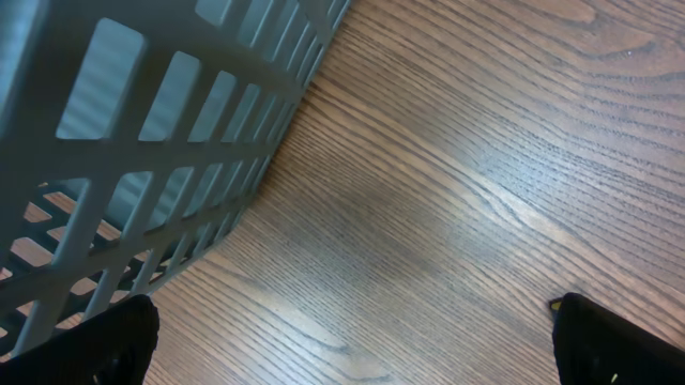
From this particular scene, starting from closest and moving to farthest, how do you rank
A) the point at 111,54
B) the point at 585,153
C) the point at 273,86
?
the point at 273,86
the point at 585,153
the point at 111,54

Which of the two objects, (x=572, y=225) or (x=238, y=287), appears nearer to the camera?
(x=572, y=225)

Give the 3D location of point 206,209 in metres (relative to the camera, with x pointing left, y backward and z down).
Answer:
(0.067, -0.169, 0.008)

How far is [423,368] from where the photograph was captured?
0.260 meters

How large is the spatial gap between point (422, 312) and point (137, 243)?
0.200 metres

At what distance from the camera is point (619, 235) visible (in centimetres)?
22.6

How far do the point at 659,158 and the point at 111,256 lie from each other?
0.297 meters

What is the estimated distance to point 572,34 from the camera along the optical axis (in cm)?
22.0

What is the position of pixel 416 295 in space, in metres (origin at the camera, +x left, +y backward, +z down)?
(-0.054, -0.255, 0.075)

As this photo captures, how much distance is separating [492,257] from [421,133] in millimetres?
100

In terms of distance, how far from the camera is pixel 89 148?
7.8 cm

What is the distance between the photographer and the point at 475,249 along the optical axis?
0.801 feet

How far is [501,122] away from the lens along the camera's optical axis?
0.764 ft

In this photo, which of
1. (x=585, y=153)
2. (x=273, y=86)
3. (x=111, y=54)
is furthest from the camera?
(x=111, y=54)

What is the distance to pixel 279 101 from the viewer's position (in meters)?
0.184

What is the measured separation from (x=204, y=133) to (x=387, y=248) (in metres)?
0.166

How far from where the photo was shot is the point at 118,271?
0.388ft

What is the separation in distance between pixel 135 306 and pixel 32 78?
0.180 ft

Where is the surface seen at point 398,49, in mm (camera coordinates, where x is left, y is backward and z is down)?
(-38, -241, -100)

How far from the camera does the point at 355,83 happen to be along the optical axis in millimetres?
248

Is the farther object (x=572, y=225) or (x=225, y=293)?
(x=225, y=293)

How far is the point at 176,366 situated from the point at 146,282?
20.0 centimetres

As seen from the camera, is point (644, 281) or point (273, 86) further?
point (644, 281)
